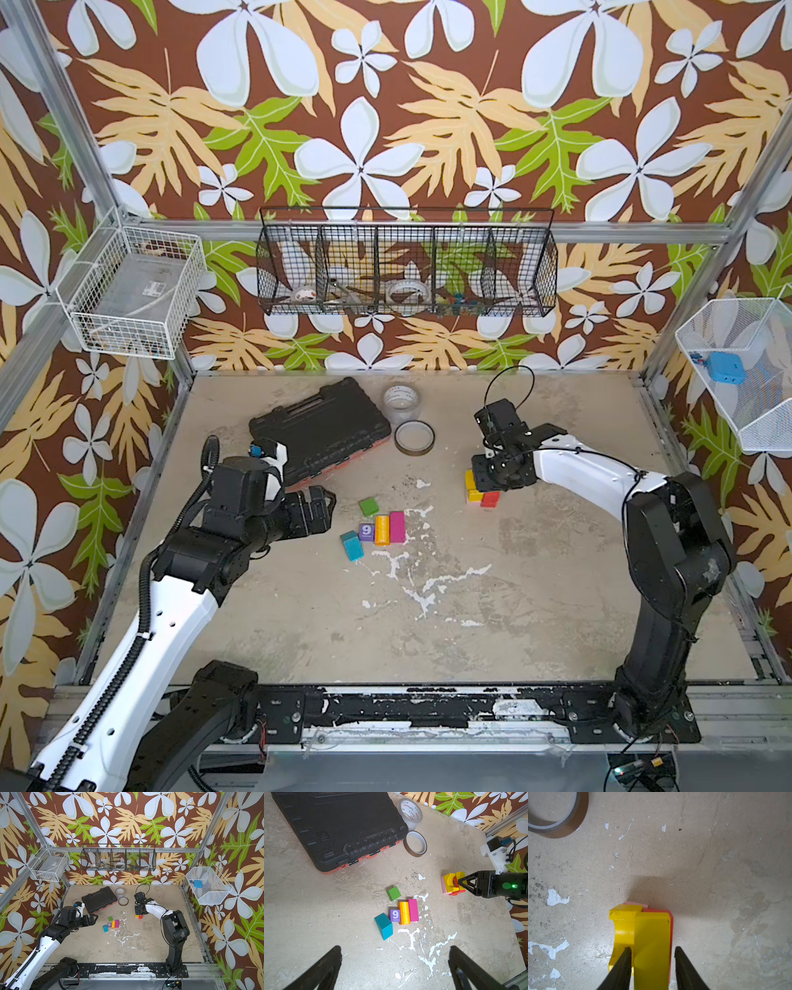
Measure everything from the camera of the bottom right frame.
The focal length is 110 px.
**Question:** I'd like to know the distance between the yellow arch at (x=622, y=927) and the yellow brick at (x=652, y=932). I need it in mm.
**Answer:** About 41 millimeters.

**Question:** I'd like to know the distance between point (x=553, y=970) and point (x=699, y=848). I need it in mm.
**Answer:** About 248 millimeters.

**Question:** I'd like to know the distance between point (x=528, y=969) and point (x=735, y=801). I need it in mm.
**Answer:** About 339 millimeters.

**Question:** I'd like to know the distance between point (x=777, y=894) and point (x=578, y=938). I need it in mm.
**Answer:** About 264 millimeters.

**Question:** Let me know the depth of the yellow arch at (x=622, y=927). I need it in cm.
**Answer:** About 11.0 centimeters.

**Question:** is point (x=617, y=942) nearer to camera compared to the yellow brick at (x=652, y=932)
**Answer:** No.

